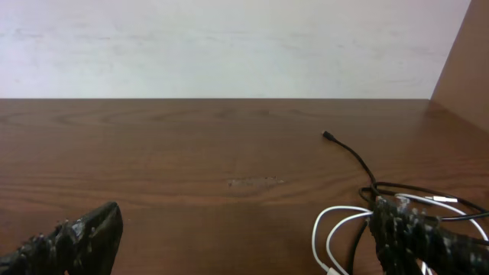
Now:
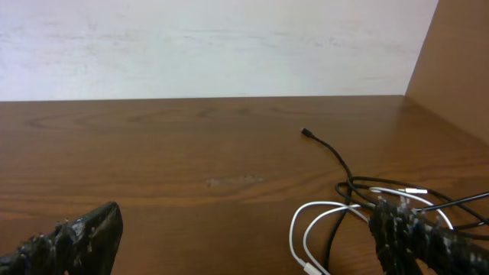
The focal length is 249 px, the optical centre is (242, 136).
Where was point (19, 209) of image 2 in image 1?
[47, 202]
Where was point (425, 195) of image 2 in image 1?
[456, 204]
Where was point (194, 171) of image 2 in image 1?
[214, 171]
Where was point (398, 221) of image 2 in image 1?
on the gripper
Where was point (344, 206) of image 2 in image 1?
[368, 212]
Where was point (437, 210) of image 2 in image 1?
[470, 220]
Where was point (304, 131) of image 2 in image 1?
[325, 133]
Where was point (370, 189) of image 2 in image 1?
[396, 196]
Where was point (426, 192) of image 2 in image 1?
[456, 200]
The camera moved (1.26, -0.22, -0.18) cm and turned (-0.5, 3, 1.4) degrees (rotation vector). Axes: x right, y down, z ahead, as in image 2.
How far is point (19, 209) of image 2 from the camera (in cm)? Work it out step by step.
Match in image 1: (47, 202)
Lens distortion: small
Corrected for the turn = (47, 202) rotated by (0.5, -3, -1.4) degrees = (27, 208)
Parallax in x = 27 - 19 = 8 px, too small to triangulate
Estimated depth ≈ 30.1 cm
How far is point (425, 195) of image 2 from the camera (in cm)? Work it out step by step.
Match in image 1: (456, 204)
Lens distortion: small
Corrected for the turn = (456, 204) rotated by (0.5, -3, -1.4) degrees = (435, 194)
Parallax in x = 435 - 425 = 10 px
Pixels from centre = 435 - 242 = 193 px
Depth = (focal length * move right - pixels from centre * move ahead) / parallax = (249 * 1.26 - 193 * (-0.18)) / 10 = (313.74 - (-34.74)) / 10 = 348.48 / 10 = 34.8 cm
